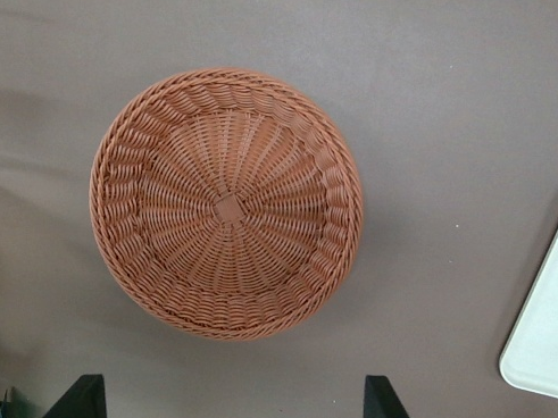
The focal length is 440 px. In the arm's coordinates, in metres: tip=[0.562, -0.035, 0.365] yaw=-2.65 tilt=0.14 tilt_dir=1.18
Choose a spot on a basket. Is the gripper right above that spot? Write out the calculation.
Basket: at (226, 190)
Where the gripper would land: (291, 210)
Offset right in the picture: about -0.073 m
Offset up in the picture: about 0.023 m
Picture right, in the arm's axes = (cos(yaw), sin(yaw)) = (cos(-2.65), sin(-2.65)) = (-0.882, -0.472)
Picture up, in the arm's axes = (-sin(yaw), cos(yaw)) = (0.472, -0.882)
Move = offset right * picture right + offset up * picture up = -0.073 * (-0.882, -0.472) + 0.023 * (0.472, -0.882) = (0.075, 0.014) m
Goal = tip + move = (0.562, -0.035) + (0.075, 0.014) = (0.637, -0.021) m
Length of the move = sqrt(0.075^2 + 0.014^2) = 0.076 m
Lined up (within 0.02 m)? 0.076 >= 0.02, so no
